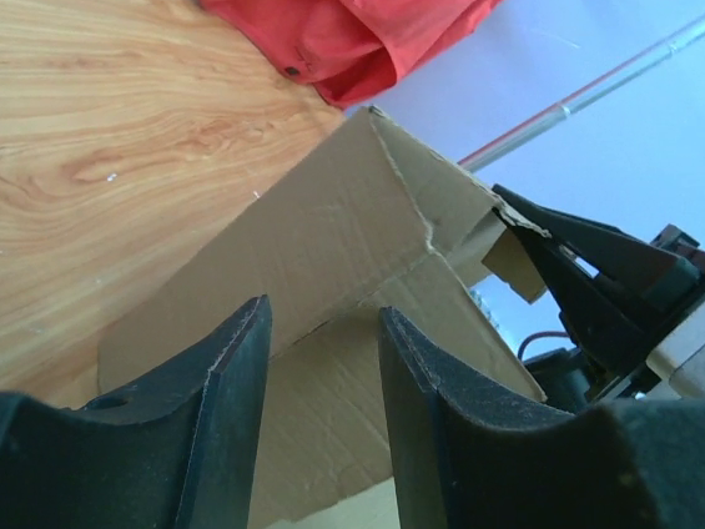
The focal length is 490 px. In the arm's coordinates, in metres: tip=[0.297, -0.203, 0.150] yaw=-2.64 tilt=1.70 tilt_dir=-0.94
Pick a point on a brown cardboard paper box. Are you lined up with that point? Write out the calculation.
Brown cardboard paper box: pixel (376, 223)
Spot straight below the gripper: (84, 459)
Offset right in the image ≈ 0.001 m
Offset up in the image ≈ 0.025 m
Image right, in the arm's axes = (cos(yaw), sin(yaw)) = (cos(-2.64), sin(-2.64)) = (-0.877, -0.481)
Image up, in the arm's axes = (-sin(yaw), cos(yaw)) = (0.481, -0.877)
Move = offset right × image right + offset up × image up = 0.001 × (-0.877, -0.481) + 0.025 × (0.481, -0.877) = (0.011, -0.022) m
Goal = tip + move = (0.297, -0.203) + (0.011, -0.022) = (0.308, -0.225) m
Distance to move = √(0.011² + (-0.022)²) = 0.025 m
Lined up (within 0.02 m)? 0.025 ≥ 0.02, so no
